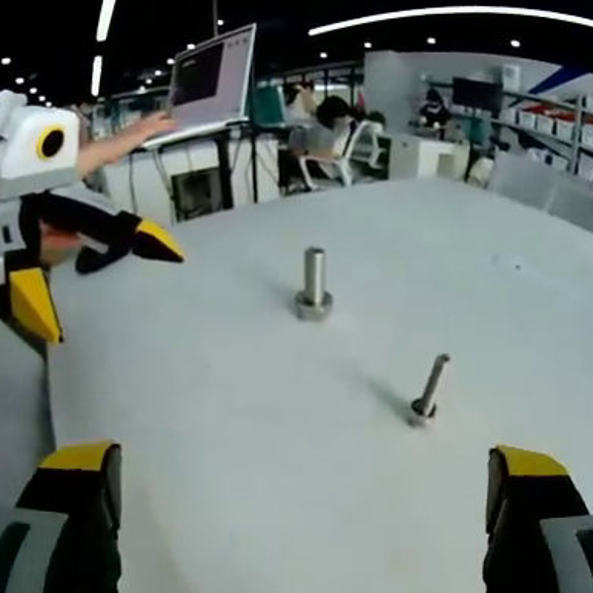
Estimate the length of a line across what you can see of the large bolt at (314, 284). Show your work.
Physical size: about 6.8 cm
Endpoints: (314, 248), (314, 320)
Apparent size = 320 - 248 = 72 px
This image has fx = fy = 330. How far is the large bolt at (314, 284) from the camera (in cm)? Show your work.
Distance = focal length * physical size / apparent size = 330 * 6.8 / 72 = 31.2 cm
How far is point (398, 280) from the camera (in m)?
0.374
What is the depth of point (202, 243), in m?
0.476
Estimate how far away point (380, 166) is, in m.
2.983
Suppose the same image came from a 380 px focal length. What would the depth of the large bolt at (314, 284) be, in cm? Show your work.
Distance = focal length * physical size / apparent size = 380 * 6.8 / 72 = 35.9 cm
